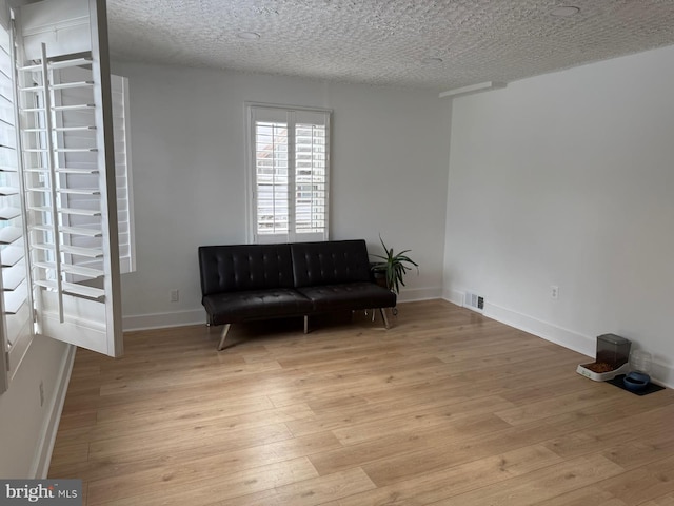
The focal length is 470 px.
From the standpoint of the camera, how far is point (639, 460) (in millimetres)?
2555

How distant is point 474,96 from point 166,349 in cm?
405

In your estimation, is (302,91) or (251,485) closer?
(251,485)

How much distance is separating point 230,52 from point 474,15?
77.5 inches

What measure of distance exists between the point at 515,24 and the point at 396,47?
0.92m

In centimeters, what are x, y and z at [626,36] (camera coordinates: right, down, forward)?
(192, -144, 315)

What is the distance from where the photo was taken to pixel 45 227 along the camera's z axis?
1929 millimetres

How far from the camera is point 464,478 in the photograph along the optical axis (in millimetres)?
2379

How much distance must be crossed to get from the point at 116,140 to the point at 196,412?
194 centimetres

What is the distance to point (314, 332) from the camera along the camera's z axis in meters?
4.50

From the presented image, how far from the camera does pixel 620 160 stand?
3.71m

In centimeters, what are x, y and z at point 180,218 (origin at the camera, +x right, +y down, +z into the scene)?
(-149, -33, 452)

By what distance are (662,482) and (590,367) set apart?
133cm

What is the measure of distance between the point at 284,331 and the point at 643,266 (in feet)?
9.94

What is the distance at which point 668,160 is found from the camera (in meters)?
3.38

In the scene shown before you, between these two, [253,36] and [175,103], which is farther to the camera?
[175,103]

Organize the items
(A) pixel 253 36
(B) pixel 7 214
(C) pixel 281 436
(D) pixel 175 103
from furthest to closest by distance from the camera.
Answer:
(D) pixel 175 103
(A) pixel 253 36
(C) pixel 281 436
(B) pixel 7 214

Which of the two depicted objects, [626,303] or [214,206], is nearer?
[626,303]

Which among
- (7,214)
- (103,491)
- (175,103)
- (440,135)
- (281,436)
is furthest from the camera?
(440,135)

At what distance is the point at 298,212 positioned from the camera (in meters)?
4.96

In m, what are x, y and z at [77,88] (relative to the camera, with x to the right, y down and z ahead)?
(-0.98, -0.62, 1.80)

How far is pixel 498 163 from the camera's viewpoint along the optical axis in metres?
4.91

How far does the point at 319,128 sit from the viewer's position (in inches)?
194
